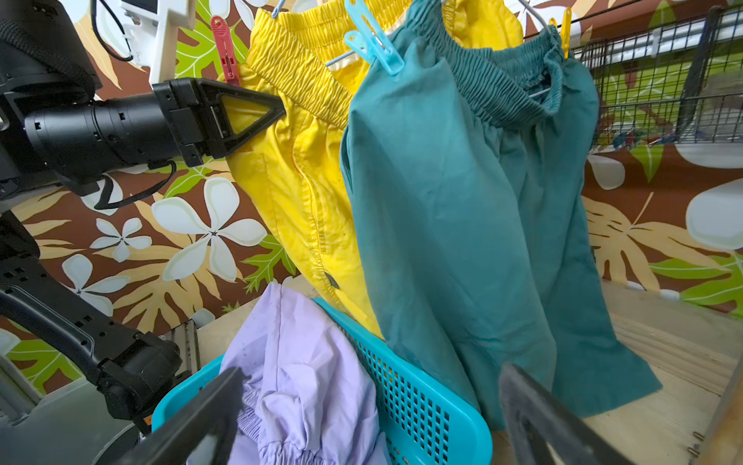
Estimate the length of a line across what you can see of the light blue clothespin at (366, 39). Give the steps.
Physical size ≈ 2.7 cm
Edges: (352, 49), (382, 29)
Size in pixels = sqrt((382 - 352)^2 + (49 - 29)^2) = 36 px
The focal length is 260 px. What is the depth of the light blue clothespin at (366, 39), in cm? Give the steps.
Depth = focal length * physical size / size in pixels = 260 * 2.7 / 36 = 19.5 cm
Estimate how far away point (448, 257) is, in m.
0.211
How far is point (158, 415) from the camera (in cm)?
33.2
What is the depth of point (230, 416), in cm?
8.8
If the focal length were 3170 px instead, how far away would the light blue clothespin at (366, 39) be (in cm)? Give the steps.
Depth = focal length * physical size / size in pixels = 3170 * 2.7 / 36 = 237.8 cm
